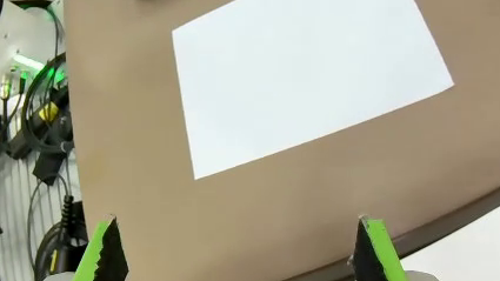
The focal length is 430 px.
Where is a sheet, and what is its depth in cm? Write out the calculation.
Position in the image: (327, 49)
Opposite edges: (183, 101), (419, 11)
Apparent size = √((419 - 183)² + (101 - 11)²) = 253 px
Actual size ≈ 29.4 cm
Distance from the camera = focal length × actual size / apparent size = 430 × 29.4 / 253 = 50.0 cm
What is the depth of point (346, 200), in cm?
39.4
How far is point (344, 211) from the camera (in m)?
0.392
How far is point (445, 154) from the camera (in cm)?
36.5
